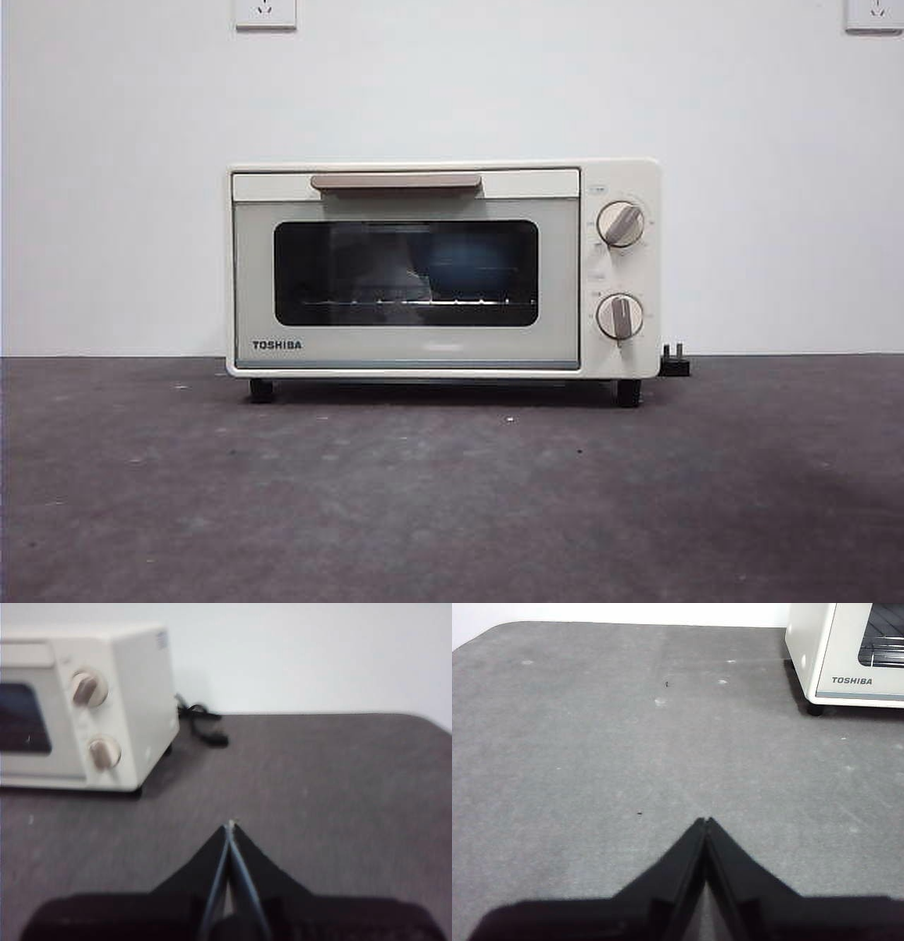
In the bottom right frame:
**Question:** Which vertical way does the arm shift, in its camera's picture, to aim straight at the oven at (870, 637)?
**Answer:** up

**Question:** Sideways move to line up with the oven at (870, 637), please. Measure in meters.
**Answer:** right by 0.156 m

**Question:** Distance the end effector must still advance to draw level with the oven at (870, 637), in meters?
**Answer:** ~0.253 m

